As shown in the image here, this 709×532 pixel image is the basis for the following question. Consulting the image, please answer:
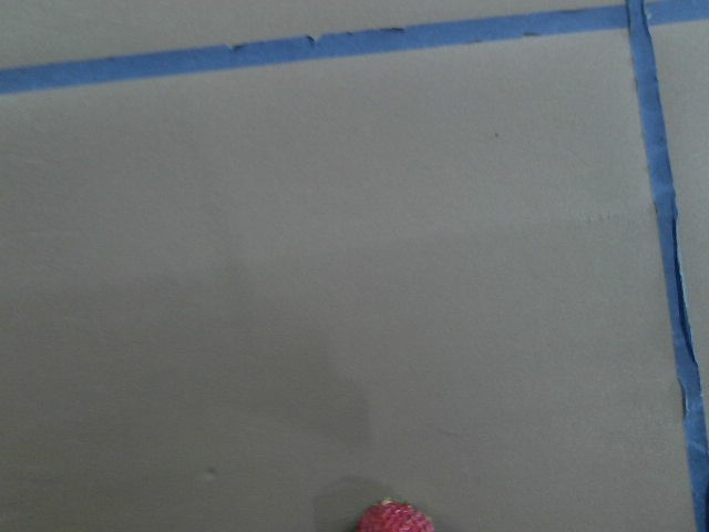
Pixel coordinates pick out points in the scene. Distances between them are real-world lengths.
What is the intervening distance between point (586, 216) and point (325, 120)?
0.370ft

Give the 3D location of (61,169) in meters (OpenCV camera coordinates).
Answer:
(-0.112, -0.038, 0.196)

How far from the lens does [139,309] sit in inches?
7.76

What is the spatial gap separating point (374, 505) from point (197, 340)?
94mm

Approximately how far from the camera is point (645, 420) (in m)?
0.211

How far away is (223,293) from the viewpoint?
19.9cm

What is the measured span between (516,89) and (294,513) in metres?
0.190

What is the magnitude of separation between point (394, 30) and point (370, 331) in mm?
120

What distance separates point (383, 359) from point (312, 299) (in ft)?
0.120

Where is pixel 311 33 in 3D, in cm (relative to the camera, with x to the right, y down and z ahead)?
(-1.7, -9.3, 20.3)

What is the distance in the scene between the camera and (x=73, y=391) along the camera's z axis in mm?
195

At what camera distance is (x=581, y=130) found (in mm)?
211

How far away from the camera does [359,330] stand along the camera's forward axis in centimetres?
20.3

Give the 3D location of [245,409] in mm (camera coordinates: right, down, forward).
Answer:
(-42, 54, 199)

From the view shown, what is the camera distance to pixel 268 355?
0.657 feet

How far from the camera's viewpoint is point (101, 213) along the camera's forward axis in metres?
0.197

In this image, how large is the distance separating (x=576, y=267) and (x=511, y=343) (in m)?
0.041

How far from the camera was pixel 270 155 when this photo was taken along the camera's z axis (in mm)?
201
